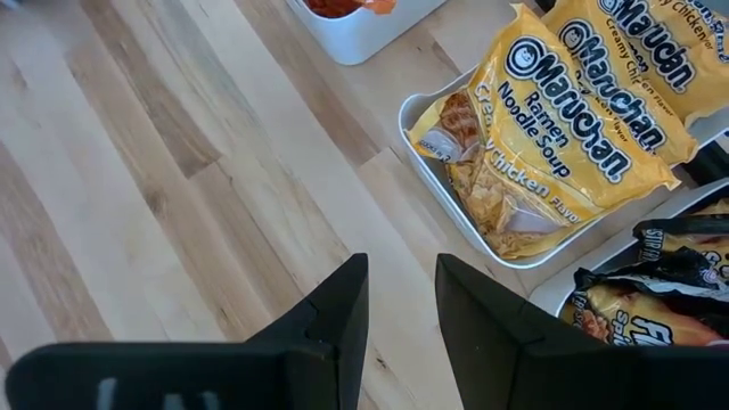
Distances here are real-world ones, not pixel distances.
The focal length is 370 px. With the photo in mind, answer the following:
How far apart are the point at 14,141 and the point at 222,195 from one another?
9.11 inches

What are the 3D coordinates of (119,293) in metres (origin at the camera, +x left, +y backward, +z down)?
(0.228, -0.333, 0.078)

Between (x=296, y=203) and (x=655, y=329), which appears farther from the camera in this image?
(x=296, y=203)

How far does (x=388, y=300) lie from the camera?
12.23 inches

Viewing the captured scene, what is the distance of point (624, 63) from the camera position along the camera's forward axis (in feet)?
0.738

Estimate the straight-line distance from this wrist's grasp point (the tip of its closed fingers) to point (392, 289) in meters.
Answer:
0.209

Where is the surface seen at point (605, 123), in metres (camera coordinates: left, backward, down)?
(-0.129, -0.198, -0.046)

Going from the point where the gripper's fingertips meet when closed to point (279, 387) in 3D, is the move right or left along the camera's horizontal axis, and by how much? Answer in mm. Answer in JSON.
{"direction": "left", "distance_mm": 19}

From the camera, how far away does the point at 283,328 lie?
0.208 ft

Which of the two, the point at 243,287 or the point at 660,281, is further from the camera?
the point at 243,287

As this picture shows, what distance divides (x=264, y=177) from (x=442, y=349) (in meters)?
0.215

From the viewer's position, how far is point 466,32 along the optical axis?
33.8 centimetres

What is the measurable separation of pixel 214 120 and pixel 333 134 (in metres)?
0.116

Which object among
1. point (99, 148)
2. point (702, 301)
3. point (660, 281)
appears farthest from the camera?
point (99, 148)

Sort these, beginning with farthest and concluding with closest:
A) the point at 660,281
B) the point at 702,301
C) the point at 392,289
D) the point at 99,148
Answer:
the point at 99,148, the point at 392,289, the point at 660,281, the point at 702,301

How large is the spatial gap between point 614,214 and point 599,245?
29 millimetres

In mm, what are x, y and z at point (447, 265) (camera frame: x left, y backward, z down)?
(-20, -95, 15)

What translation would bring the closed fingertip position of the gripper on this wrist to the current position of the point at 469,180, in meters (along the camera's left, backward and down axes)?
(-0.054, -0.128, -0.036)

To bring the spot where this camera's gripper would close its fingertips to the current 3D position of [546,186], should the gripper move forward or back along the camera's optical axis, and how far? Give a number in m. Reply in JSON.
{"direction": "forward", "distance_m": 0.109}

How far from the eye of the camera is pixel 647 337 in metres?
0.195

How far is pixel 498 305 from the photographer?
0.234 ft

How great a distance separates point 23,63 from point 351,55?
13.77 inches

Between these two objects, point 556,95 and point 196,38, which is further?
point 196,38

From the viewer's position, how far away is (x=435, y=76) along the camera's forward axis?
33.5 cm

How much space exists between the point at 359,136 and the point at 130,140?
22.4 centimetres

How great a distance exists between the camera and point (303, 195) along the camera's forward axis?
0.331 metres

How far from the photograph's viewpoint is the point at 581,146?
0.202m
